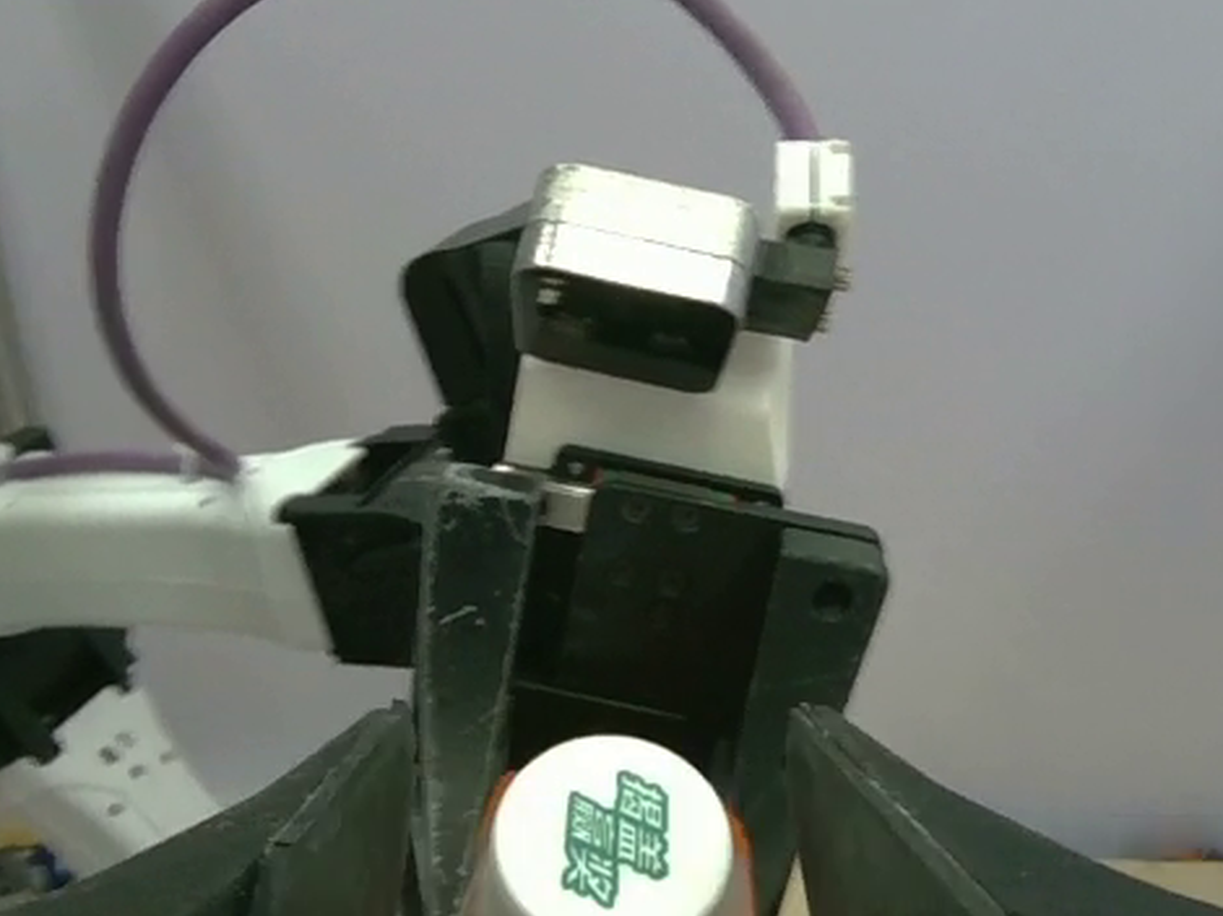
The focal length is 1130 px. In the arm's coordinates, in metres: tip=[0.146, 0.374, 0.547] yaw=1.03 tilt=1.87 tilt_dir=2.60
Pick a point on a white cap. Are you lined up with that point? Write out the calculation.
White cap: pixel (610, 857)
Going straight down, the gripper lands at: (601, 733)
Error right in the picture: about 0.001 m
Error up in the picture: about -0.021 m
Picture right, in the arm's axes = (cos(yaw), sin(yaw)) = (cos(1.03), sin(1.03)) = (0.515, 0.857)
Picture up, in the arm's axes = (-sin(yaw), cos(yaw)) = (-0.857, 0.515)
Move = error right * picture right + error up * picture up = 0.001 * (0.515, 0.857) + (-0.021) * (-0.857, 0.515) = (0.019, -0.010) m
Target = tip + move = (0.146, 0.374) + (0.019, -0.010) = (0.165, 0.364) m
Distance to move = sqrt(0.019^2 + (-0.010)^2) = 0.021 m
Lined up (within 0.02 m)? 0.021 >= 0.02, so no
